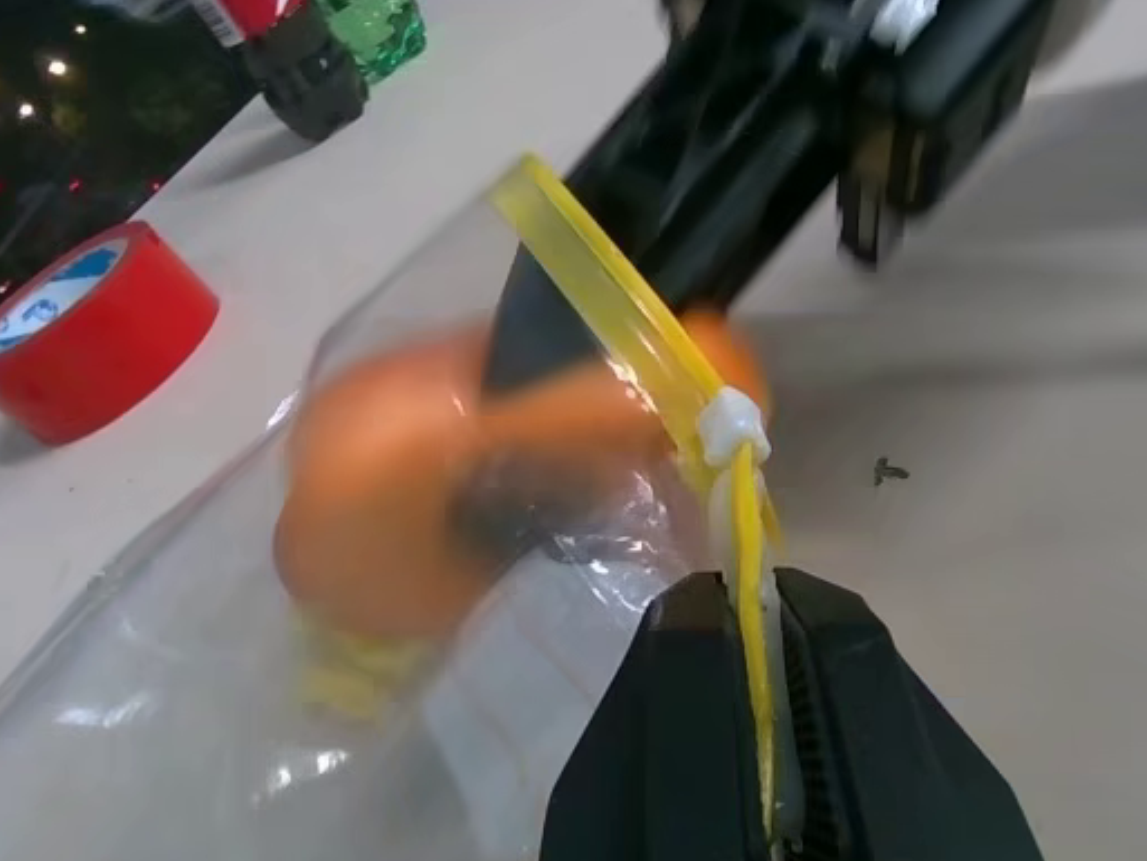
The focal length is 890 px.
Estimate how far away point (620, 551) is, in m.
0.149
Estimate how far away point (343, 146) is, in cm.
50.8
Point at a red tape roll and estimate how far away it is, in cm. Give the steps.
Pixel: (110, 320)
Opposite edges: (8, 412), (175, 256)
Apparent span = √((175 - 8)² + (412 - 256)²) = 229 px
Physical span ≈ 9.7 cm
Depth = focal length × physical span / apparent span = 890 × 9.7 / 229 = 37.7 cm
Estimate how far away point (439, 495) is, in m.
0.132
